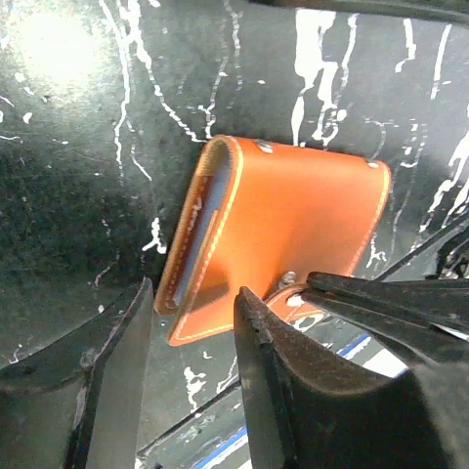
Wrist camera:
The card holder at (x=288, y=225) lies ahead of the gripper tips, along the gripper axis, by 2.1 cm.
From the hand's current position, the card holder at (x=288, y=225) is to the right.
